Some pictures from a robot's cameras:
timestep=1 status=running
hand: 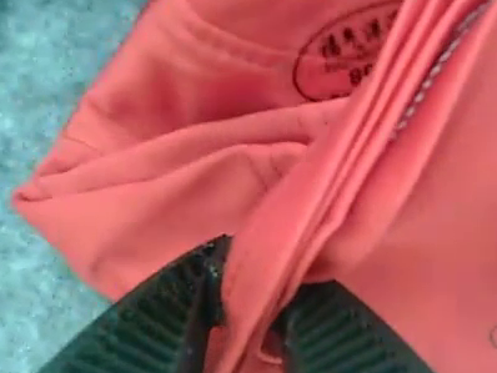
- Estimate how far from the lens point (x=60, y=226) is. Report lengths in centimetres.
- Estimated at 14.0 cm.
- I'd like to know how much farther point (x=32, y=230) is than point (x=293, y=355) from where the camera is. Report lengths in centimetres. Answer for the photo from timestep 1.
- The gap is 6.2 cm.
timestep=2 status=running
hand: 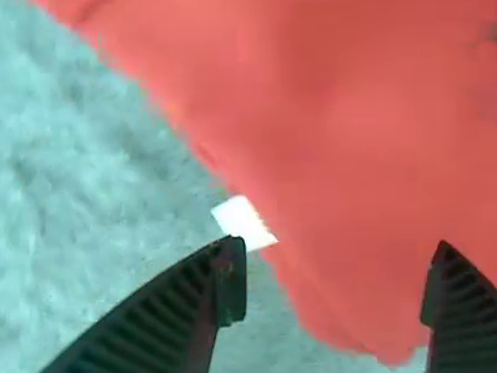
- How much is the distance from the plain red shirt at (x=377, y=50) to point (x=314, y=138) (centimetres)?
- roughly 3.6 cm
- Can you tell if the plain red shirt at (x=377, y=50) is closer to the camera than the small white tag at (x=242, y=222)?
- yes
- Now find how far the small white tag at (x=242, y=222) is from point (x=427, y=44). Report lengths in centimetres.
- roughly 9.2 cm
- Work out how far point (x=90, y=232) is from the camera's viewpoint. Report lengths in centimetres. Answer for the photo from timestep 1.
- Roughly 13.7 cm from the viewpoint.
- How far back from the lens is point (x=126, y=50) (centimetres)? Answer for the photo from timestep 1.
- About 12.3 cm.
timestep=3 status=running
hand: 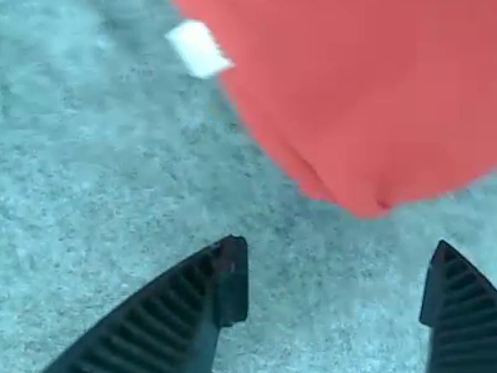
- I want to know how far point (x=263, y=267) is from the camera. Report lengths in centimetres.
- Roughly 23.2 cm.
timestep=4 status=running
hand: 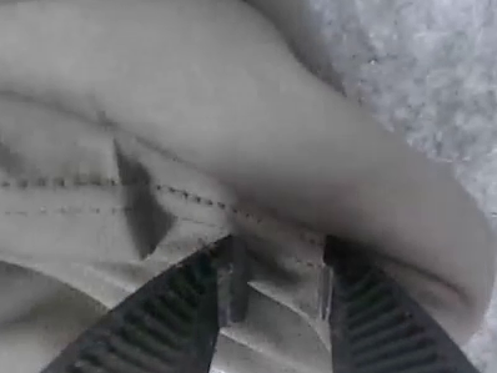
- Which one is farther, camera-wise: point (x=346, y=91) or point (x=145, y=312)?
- Point (x=346, y=91) lies farther out.
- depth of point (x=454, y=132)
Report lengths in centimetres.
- Somewhere near 13.1 cm.
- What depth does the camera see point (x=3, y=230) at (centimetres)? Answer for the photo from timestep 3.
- Point (x=3, y=230) sits about 23.2 cm away.
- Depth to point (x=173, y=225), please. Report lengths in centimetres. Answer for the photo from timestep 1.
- 13.4 cm.
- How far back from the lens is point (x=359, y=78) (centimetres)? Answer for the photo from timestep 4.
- Approximately 12.7 cm.
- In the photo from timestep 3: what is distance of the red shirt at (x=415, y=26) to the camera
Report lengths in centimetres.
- Approximately 14.3 cm.
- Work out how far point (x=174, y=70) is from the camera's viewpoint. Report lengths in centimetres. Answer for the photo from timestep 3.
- Around 19.7 cm.
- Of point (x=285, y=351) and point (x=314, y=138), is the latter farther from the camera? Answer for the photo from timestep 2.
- no
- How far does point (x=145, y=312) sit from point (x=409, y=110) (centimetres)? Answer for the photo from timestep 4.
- My estimate is 7.4 cm.
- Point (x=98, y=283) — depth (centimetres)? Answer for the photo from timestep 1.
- Maybe 14.7 cm.
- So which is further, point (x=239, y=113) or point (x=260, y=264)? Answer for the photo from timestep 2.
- Probably point (x=260, y=264).
